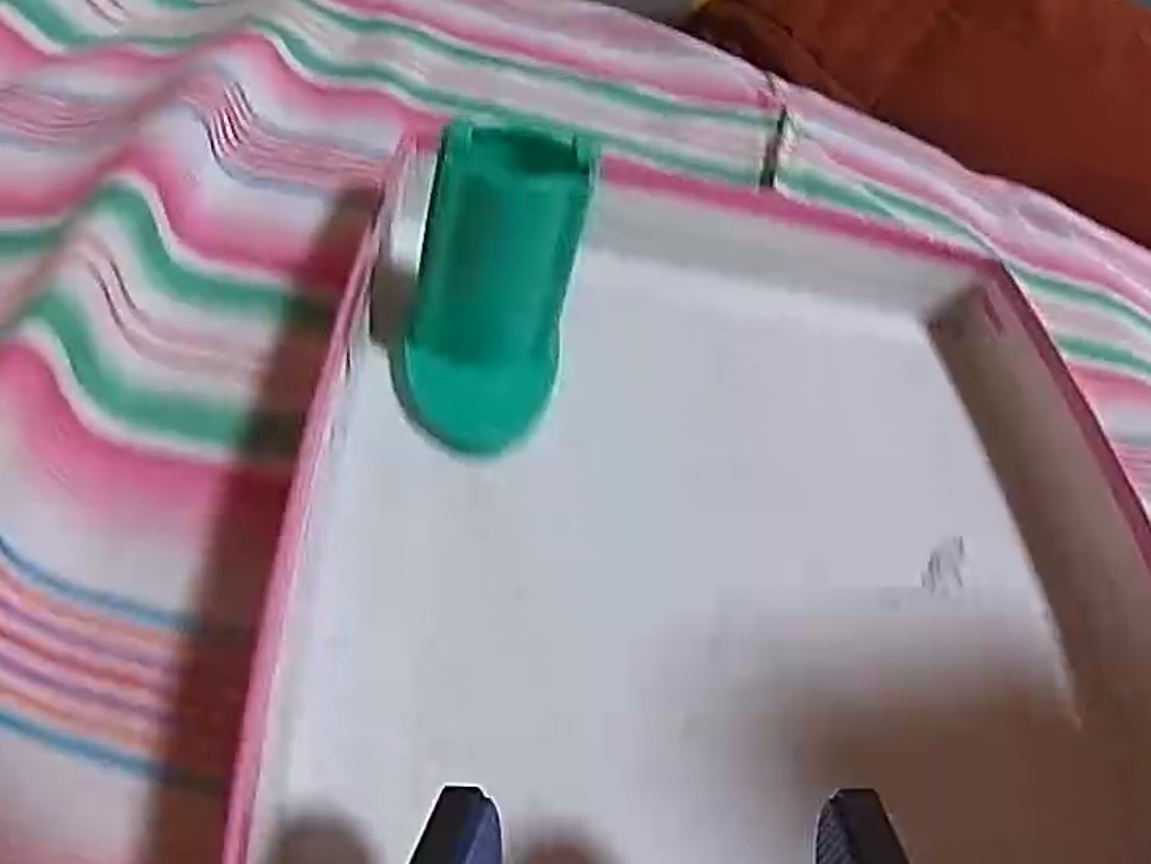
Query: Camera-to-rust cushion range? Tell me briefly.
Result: Maybe 49.1 cm.
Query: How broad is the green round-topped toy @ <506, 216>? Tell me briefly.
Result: My estimate is 3.3 cm.
